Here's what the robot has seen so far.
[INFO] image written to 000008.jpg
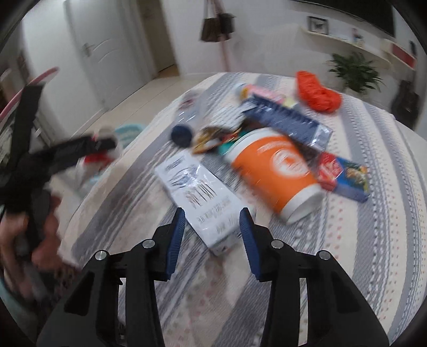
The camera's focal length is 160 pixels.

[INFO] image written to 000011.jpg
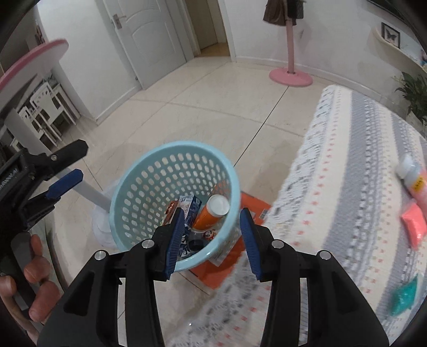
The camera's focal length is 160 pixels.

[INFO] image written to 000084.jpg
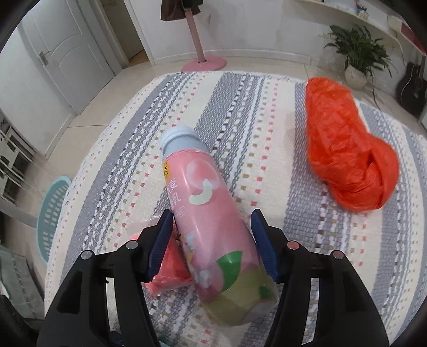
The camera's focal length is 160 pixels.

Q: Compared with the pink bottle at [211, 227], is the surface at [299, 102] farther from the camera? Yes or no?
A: Yes
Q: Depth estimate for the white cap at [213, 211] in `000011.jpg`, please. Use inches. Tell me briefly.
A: I'd say 13.9 in.
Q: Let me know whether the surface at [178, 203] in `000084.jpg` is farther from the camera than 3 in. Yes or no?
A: Yes
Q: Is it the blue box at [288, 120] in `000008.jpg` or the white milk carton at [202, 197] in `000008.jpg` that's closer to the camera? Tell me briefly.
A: That would be the white milk carton.
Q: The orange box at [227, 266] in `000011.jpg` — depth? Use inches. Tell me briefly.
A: The depth is 16.8 in.
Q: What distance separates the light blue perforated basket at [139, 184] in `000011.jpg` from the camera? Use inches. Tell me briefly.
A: Roughly 14.5 in from the viewpoint.
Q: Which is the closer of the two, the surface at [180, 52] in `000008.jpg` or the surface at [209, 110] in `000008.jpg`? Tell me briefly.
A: Should be the surface at [209, 110] in `000008.jpg`.
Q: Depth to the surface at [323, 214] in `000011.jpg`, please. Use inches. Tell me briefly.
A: 5.8 in from the camera.
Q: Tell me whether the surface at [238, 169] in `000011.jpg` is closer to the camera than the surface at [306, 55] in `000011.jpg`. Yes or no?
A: Yes
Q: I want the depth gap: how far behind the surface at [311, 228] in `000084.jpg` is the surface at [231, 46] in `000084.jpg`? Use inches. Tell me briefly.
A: Looks like 37.7 in.
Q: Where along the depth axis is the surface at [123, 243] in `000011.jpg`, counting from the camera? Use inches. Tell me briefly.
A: 9.8 in, roughly.
